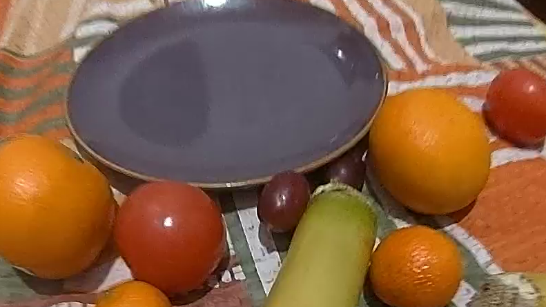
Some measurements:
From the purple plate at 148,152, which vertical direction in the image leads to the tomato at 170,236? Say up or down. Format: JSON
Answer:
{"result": "down"}
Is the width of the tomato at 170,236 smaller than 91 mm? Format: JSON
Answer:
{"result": true}
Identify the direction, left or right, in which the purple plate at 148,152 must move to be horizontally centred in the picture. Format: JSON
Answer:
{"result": "right"}
